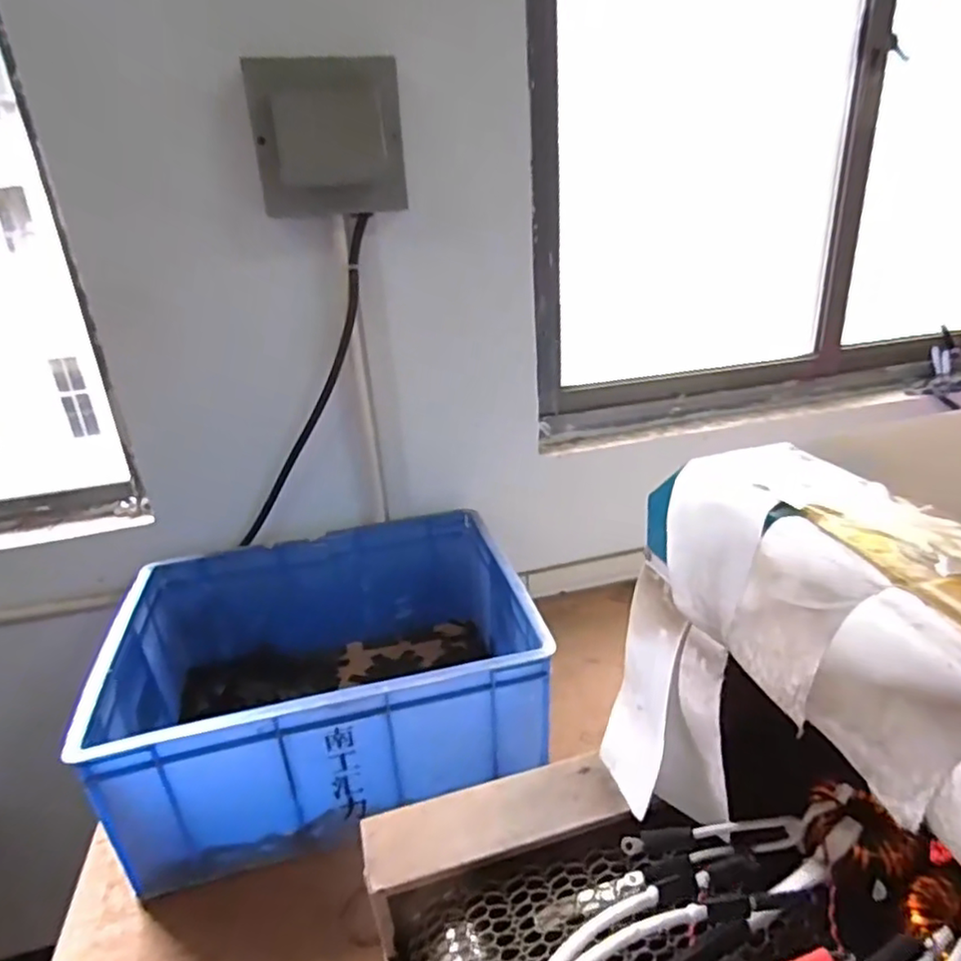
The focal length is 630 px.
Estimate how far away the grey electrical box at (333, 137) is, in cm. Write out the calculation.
Edge pixels: (252, 136), (402, 136)
True size ≈ 19.5 cm
Size in the image = 402 - 252 = 150 px
Depth = focal length * true size / size in the image = 630 * 19.5 / 150 = 81.9 cm
